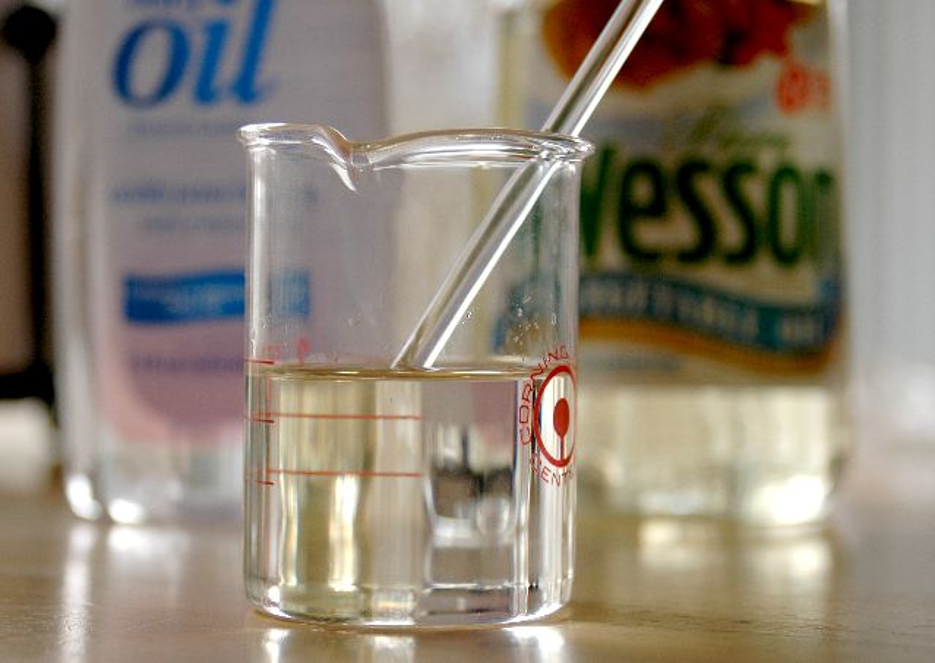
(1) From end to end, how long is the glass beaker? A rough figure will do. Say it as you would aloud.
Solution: seven centimetres
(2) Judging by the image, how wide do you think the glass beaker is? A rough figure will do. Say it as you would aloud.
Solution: five centimetres
